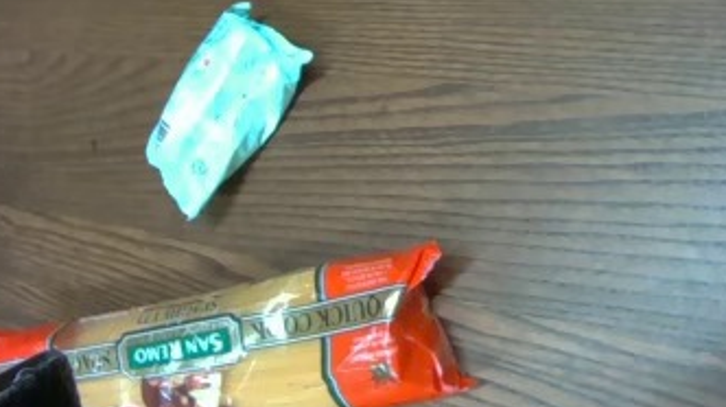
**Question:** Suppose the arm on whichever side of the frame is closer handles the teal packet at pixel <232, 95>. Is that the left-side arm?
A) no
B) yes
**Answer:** B)

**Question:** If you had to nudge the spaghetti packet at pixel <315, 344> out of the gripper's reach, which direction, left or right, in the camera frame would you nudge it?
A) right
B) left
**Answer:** B)

